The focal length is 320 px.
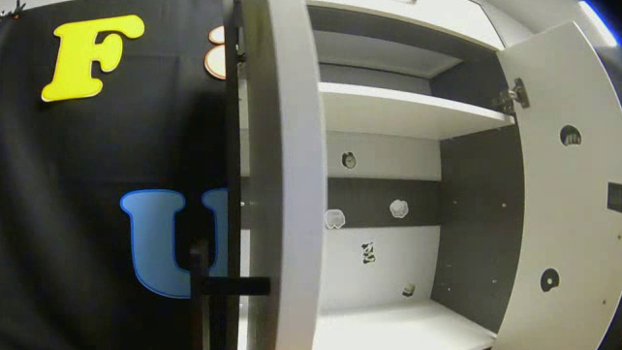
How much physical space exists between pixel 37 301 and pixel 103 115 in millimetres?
608

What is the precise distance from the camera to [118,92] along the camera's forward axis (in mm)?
653

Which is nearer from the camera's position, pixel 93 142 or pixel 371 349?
pixel 371 349

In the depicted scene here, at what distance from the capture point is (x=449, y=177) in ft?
2.414

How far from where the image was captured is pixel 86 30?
0.624 m

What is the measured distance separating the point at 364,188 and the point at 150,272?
570 millimetres

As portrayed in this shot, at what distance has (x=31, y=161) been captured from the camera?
542 mm

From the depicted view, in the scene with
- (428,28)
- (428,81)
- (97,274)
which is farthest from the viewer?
(428,81)

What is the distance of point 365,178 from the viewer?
724 mm

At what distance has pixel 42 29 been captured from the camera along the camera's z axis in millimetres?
572

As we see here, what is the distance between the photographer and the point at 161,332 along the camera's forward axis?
0.643m

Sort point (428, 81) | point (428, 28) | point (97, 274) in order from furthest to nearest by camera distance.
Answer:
point (428, 81), point (97, 274), point (428, 28)

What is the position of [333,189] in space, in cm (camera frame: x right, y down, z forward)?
(5.2, 3.6, 70.4)

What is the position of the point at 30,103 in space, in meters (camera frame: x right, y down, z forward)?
(-0.704, -0.260, 0.554)

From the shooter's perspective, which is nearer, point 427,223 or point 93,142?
point 93,142

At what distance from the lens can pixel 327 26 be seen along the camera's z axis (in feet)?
1.647

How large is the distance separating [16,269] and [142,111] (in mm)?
597

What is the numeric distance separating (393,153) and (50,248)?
90.1 centimetres

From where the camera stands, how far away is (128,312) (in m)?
0.617

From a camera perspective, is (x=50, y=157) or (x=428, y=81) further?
(x=428, y=81)

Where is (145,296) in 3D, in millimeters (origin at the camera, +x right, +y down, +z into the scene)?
(-400, 347, 638)

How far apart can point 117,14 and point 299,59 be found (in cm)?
89.3

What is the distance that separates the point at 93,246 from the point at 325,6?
77.1cm
